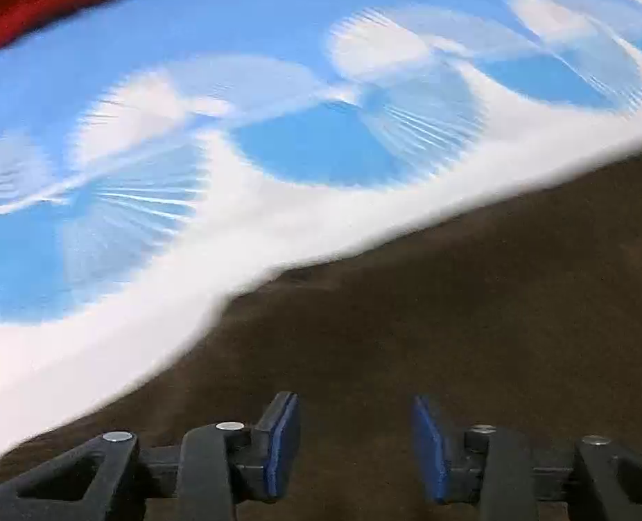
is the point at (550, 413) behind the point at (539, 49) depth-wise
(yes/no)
no
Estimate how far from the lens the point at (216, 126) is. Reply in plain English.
Seen from the camera, the point at (216, 126) lies at a depth of 484 mm.
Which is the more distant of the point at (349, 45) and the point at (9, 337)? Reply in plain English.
Seen from the camera, of the point at (349, 45) and the point at (9, 337) the further one is the point at (349, 45).
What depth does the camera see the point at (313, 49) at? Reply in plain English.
The image puts the point at (313, 49) at a depth of 577 mm.
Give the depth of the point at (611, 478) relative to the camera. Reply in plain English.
The estimated depth of the point at (611, 478) from the camera is 73 mm.
